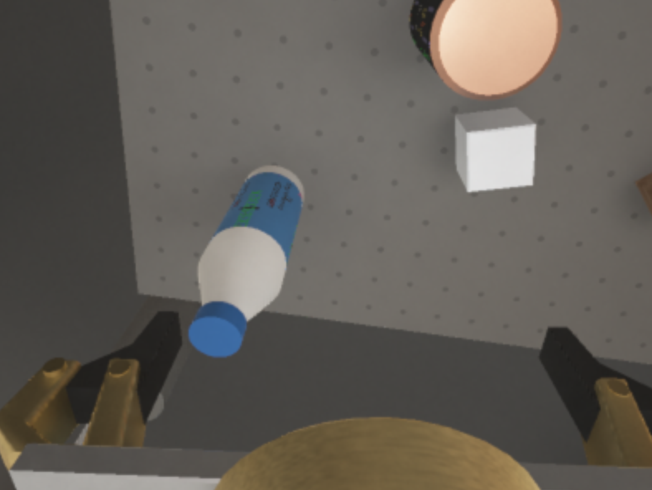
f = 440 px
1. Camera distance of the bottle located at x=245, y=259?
About 0.278 meters.
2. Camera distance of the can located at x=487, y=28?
About 0.208 meters.
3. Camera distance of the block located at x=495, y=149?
About 0.316 meters.
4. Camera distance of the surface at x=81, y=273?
About 1.365 meters.
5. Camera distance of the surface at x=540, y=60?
About 0.214 meters.
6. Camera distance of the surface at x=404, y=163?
About 0.379 meters.
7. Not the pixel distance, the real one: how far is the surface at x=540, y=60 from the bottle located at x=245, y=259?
About 0.201 meters.
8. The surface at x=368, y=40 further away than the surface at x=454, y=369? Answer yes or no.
No.
